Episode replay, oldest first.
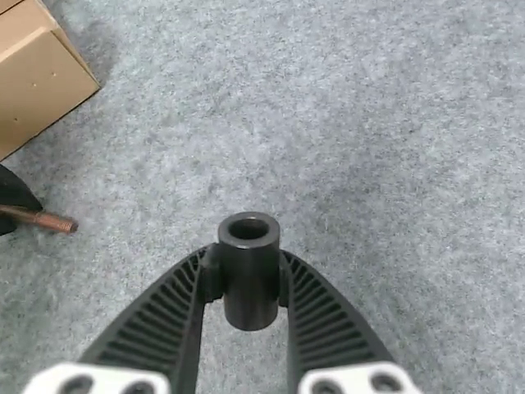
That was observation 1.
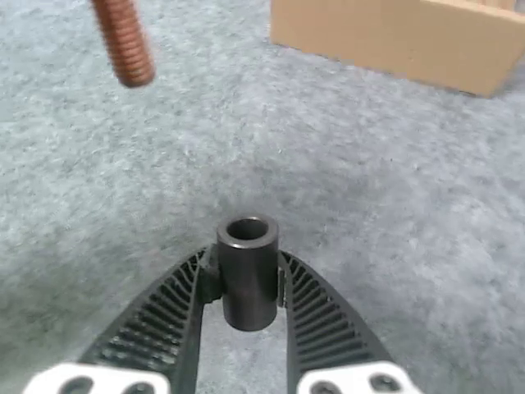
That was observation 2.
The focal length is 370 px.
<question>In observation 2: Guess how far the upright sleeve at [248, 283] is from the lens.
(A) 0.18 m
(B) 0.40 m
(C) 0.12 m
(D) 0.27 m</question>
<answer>(C) 0.12 m</answer>
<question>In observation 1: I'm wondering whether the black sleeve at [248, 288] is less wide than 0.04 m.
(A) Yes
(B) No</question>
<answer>(A) Yes</answer>
